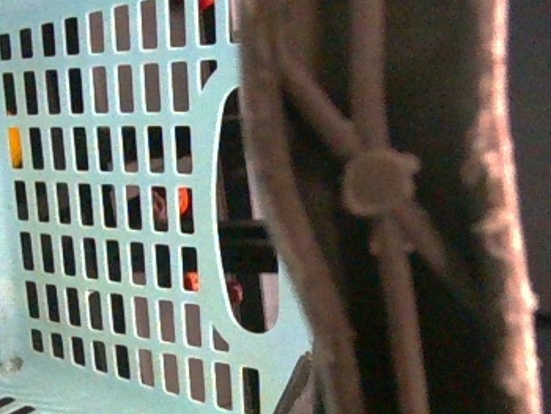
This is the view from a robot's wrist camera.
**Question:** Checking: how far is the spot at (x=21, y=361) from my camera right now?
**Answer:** 34.9 centimetres

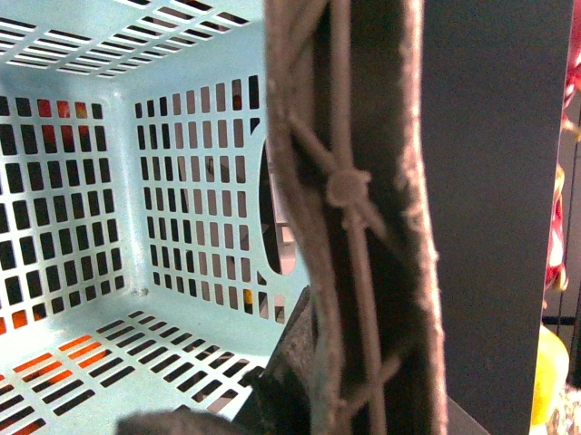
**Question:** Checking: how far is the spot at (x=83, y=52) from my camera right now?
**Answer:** 24.0 centimetres

